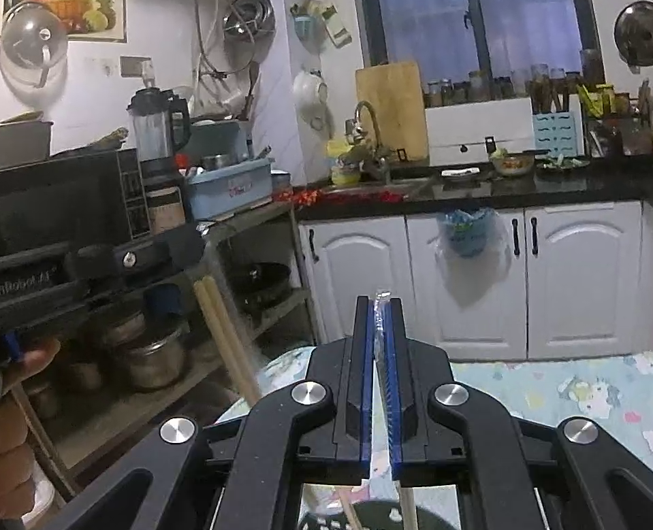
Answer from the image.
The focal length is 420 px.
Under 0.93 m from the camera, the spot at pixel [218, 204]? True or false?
false
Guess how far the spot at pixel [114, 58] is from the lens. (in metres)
~1.21 m
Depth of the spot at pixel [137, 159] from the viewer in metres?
~0.97 m
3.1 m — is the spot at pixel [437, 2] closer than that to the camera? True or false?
true
